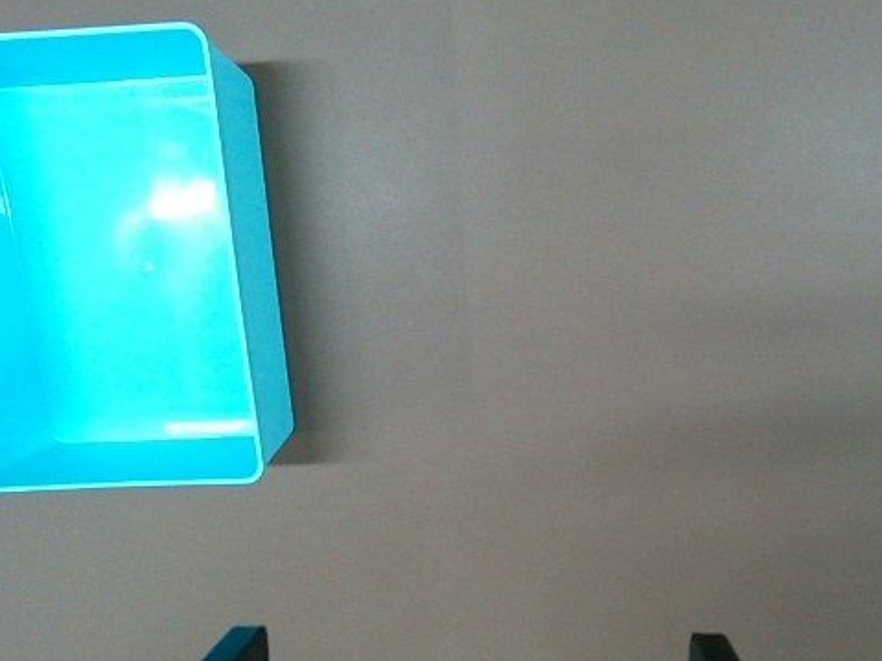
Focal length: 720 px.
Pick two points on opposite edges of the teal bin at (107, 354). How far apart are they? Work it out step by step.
True size ≈ 32.4 cm
Opposite edges: (93, 31), (115, 485)
Size in the image = √((115 - 93)² + (485 - 31)²) = 455 px
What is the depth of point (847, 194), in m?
0.575
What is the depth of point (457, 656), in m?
0.676
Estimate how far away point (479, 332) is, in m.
0.606
